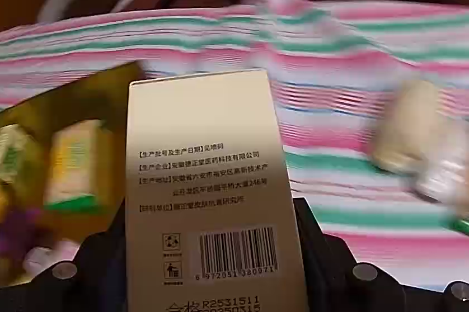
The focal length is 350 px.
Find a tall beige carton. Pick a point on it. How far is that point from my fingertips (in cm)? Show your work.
Where the fingertips would meet: pixel (216, 208), depth: about 12.9 cm
Tall beige carton: pixel (215, 273), depth: about 8.9 cm
Ahead = object depth - fingertip depth = 8.9 - 12.9 = -4.0 cm
Right of the fingertips: about 0.0 cm
Down from the fingertips: about 0.8 cm
Distance = sqrt(ahead^2 + right^2 + down^2) = sqrt((-4.0)^2 + 0.0^2 + 0.8^2) = 4.1 cm
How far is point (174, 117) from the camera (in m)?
0.117
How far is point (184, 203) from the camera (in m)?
0.101
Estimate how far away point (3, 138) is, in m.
0.386
